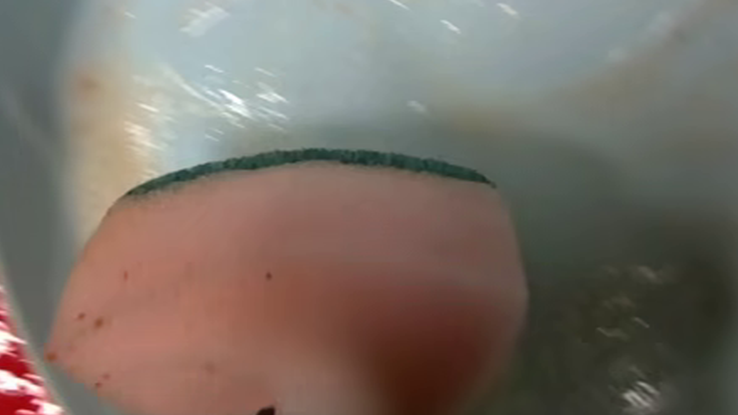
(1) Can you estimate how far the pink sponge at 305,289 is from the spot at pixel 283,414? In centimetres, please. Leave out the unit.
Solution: 1.6
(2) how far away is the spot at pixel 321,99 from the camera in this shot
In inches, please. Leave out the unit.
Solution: 4.2
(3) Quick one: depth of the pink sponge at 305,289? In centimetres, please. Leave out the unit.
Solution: 6.8
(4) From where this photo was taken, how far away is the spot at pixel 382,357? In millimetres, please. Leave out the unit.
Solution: 68
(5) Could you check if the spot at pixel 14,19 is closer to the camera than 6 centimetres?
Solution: no
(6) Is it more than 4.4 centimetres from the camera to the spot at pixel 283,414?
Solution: yes
